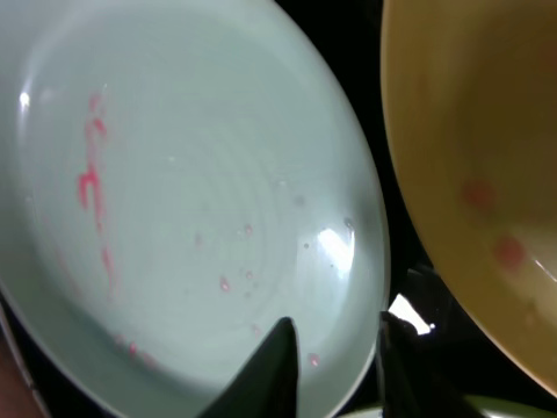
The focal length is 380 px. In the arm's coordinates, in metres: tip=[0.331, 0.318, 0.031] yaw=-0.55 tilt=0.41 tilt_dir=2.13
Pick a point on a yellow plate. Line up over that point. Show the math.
Yellow plate: at (542, 91)
Going straight down, the gripper lands at: (352, 305)
Error right in the picture ≈ 0.045 m
Error up in the picture ≈ 0.061 m
Picture right, in the arm's axes = (cos(yaw), sin(yaw)) = (cos(-0.55), sin(-0.55)) = (0.853, -0.523)
Picture up, in the arm's axes = (-sin(yaw), cos(yaw)) = (0.523, 0.853)
Move = error right × picture right + error up × picture up = 0.045 × (0.853, -0.523) + 0.061 × (0.523, 0.853) = (0.070, 0.028) m
Target = tip + move = (0.331, 0.318) + (0.070, 0.028) = (0.401, 0.346) m
Length of the move = √(0.070² + 0.028²) = 0.075 m
Lined up before moving (within 0.02 m)? 0.075 ≥ 0.02, so no
